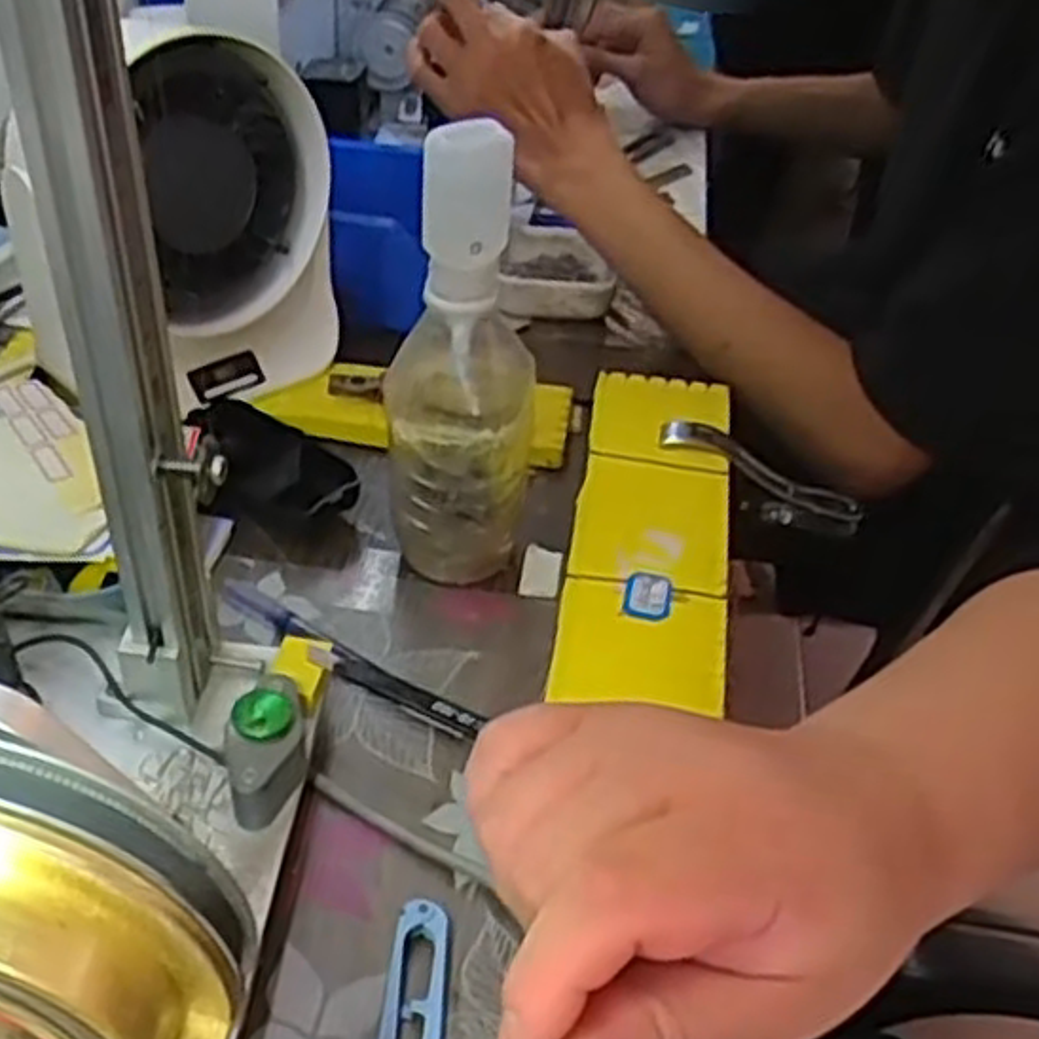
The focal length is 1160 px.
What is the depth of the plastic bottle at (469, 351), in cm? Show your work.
Opposite edges: (460, 122), (457, 586)
Physical span ≈ 20.8 cm
Span in the image = √((460 − 457)² + (586 − 122)²) = 464 px
Depth = focal length × physical span ÷ span in the image = 1160 × 20.8 ÷ 464 = 52.0 cm
